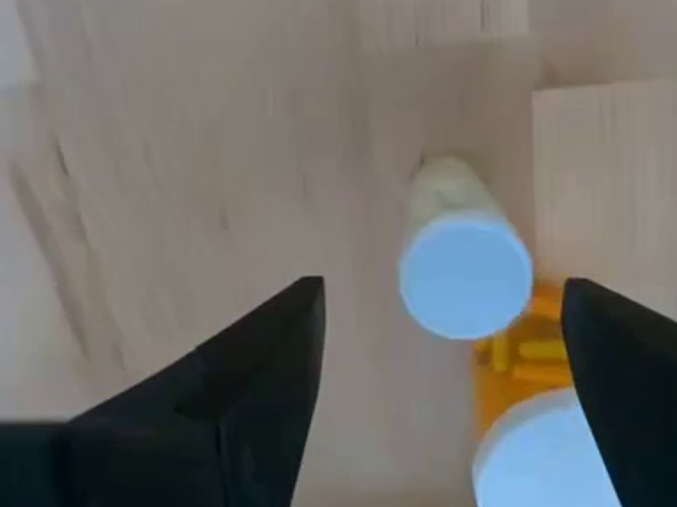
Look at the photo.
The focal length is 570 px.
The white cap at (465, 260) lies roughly 0.008 m from the fingertips.
